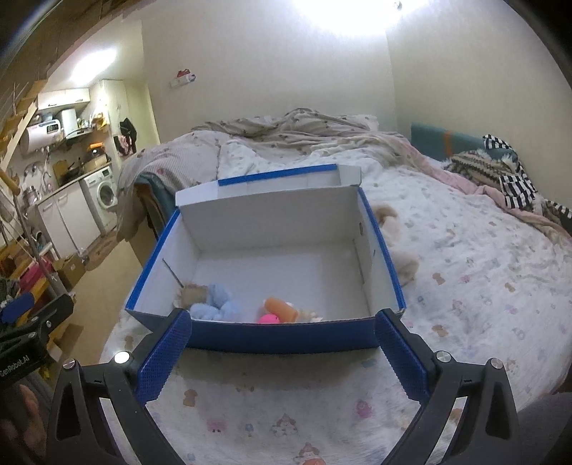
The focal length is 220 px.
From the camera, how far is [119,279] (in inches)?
52.63

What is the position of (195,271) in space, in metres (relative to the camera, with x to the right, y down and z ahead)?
(-0.184, 0.048, 0.428)

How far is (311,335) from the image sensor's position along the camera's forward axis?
22.3cm

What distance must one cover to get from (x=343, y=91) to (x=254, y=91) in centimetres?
71.2

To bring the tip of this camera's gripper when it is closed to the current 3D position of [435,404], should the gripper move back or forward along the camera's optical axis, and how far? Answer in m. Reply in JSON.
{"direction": "back", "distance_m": 0.088}

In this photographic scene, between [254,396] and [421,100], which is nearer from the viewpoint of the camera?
[254,396]

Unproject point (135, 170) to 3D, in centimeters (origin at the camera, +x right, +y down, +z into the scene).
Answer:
(-64.9, -33.9, 75.3)

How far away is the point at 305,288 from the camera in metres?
0.363

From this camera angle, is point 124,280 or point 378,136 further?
point 124,280

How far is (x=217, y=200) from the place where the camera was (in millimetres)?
374

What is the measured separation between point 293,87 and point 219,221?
156.7 centimetres

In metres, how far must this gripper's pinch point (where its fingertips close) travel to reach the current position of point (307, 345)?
0.147

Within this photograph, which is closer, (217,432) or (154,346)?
(154,346)

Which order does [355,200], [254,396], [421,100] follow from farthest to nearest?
[421,100] → [355,200] → [254,396]

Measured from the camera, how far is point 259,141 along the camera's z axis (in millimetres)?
1507

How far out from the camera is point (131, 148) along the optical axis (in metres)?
2.531

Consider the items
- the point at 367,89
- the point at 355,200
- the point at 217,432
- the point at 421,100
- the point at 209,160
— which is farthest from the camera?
the point at 367,89

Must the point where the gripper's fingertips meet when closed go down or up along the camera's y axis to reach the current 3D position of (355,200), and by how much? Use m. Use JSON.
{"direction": "up", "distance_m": 0.119}

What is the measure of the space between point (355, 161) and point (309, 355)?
0.912m

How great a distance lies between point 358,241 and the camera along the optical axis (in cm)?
39.0

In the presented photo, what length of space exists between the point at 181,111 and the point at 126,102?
225.2cm

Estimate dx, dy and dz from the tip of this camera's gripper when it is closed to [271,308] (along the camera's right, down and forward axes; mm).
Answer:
(-19, 48, 172)

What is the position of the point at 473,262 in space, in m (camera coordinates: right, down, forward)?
(0.405, 0.030, 0.342)

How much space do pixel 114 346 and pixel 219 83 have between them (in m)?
1.849

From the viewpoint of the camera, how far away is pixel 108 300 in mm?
1157

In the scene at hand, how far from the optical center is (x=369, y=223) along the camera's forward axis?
0.290 metres

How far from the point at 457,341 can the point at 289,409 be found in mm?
257
